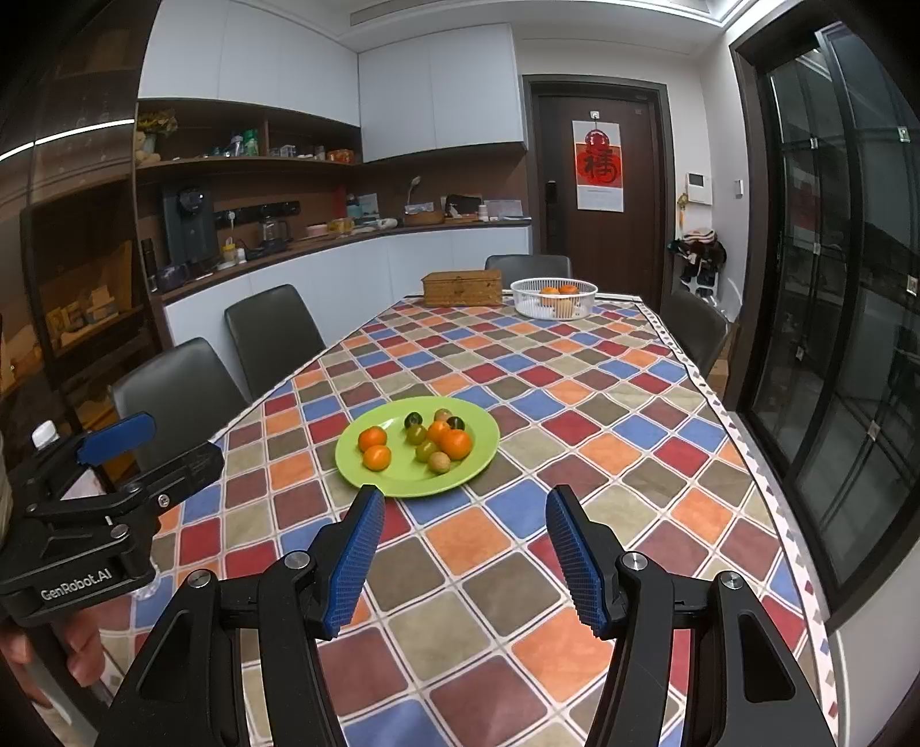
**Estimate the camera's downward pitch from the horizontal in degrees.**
25°

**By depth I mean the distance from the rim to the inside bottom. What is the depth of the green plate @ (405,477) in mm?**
15 mm

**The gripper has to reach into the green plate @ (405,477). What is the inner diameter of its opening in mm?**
194 mm

